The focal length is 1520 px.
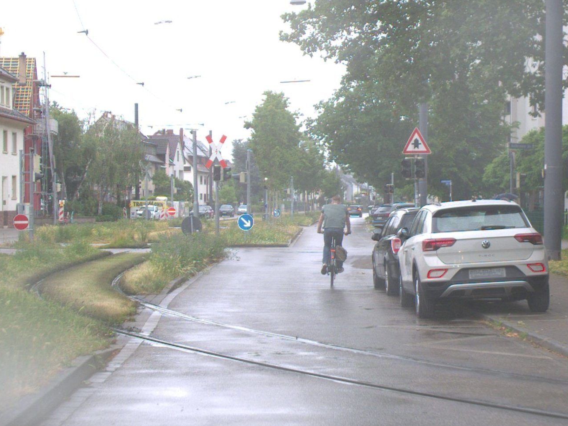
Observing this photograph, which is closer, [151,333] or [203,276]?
[151,333]

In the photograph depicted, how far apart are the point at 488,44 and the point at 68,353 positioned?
3333 cm

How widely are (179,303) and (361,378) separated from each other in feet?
32.4

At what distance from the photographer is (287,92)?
227 feet

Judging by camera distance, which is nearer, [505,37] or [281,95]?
[505,37]

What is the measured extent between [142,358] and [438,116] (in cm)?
2875

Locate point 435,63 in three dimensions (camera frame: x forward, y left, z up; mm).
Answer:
(42719, -4260, 4176)

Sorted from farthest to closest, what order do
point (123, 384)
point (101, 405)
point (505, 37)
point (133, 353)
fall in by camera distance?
point (505, 37) > point (133, 353) > point (123, 384) > point (101, 405)

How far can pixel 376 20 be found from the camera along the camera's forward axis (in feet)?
141

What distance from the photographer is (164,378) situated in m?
13.0

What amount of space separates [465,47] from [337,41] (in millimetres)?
7134

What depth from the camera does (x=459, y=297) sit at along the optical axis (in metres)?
19.8

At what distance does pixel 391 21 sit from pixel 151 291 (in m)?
22.7

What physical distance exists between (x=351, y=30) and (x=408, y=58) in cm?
304

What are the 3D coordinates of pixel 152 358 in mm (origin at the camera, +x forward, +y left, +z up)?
(14668, 1270, -1396)

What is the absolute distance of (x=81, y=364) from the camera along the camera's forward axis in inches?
496

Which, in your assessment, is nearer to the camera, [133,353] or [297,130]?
[133,353]

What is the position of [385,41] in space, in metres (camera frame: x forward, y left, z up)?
(46.00, -3.08, 5.18)

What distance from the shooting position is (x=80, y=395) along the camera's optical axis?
11673mm

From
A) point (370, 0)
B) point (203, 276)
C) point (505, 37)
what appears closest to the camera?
point (203, 276)

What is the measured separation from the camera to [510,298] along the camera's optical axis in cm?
2027

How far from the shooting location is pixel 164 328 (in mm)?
17925

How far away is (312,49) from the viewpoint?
46414mm
